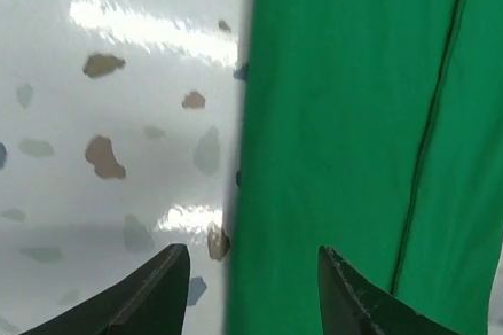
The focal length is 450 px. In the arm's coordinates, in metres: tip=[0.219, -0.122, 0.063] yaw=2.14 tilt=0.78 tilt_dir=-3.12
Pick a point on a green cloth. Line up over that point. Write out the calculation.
Green cloth: pixel (405, 13)
Where the gripper would land: (197, 212)
Error right in the image: about 0.111 m
Error up in the image: about 0.093 m
Image right, in the arm's axes = (cos(yaw), sin(yaw)) = (cos(2.14), sin(2.14)) = (-0.539, 0.842)
Image up, in the arm's axes = (-sin(yaw), cos(yaw)) = (-0.842, -0.539)
Move = error right * image right + error up * image up = 0.111 * (-0.539, 0.842) + 0.093 * (-0.842, -0.539) = (-0.138, 0.043) m
New position = tip + move = (0.219, -0.122) + (-0.138, 0.043) = (0.081, -0.079) m
Length of the move = sqrt((-0.138)^2 + 0.043^2) = 0.145 m
Lined up to begin with (within 0.02 m)? 0.145 >= 0.02, so no
